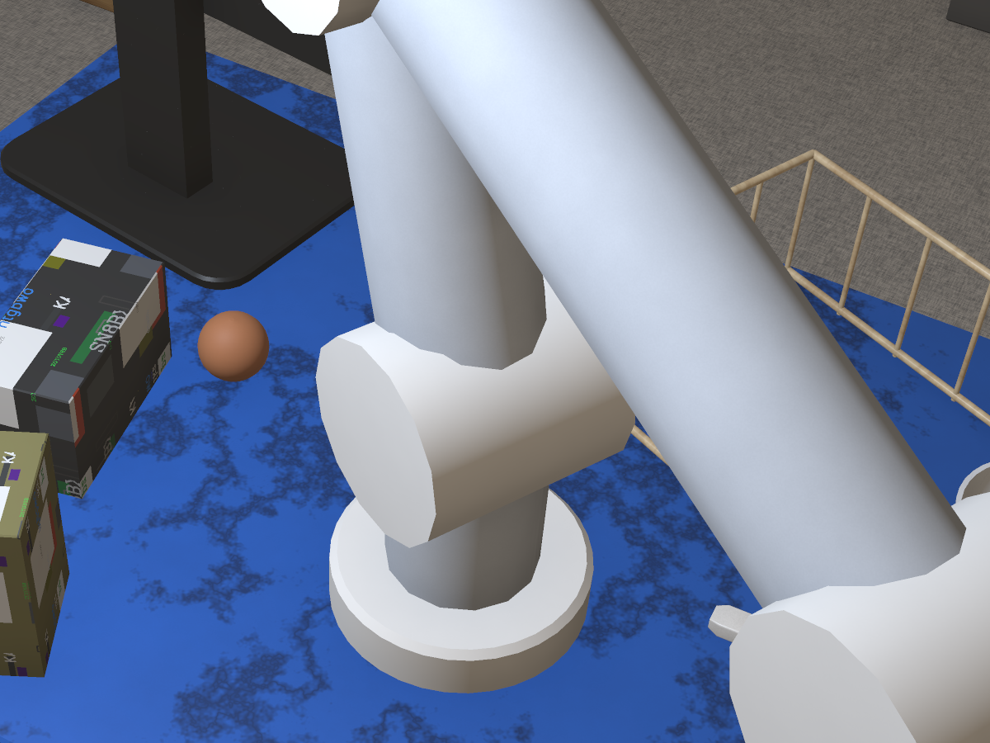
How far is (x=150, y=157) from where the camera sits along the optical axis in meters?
1.192

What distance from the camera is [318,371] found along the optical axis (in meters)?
0.871

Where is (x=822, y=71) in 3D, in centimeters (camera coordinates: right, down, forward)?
(46.8, -42.9, 253.9)

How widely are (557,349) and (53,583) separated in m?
0.297

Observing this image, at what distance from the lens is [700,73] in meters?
2.515

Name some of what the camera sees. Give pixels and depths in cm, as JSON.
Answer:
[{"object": "box", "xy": [83, 354], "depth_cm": 97.8}]

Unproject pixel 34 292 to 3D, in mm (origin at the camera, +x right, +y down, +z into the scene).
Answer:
(-263, -45, 1013)

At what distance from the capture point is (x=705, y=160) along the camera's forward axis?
0.702 metres

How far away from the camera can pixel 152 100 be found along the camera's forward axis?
3.794ft

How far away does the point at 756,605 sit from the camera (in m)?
0.977

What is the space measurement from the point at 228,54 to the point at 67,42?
22.5 centimetres

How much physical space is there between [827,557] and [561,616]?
28.7 centimetres

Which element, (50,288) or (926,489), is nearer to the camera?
(926,489)

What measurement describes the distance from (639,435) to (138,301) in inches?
11.99

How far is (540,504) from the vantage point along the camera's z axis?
2.929ft

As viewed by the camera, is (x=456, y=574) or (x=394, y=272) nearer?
(x=394, y=272)

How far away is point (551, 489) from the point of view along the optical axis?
103.2cm

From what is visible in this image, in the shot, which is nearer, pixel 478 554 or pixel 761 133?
pixel 478 554
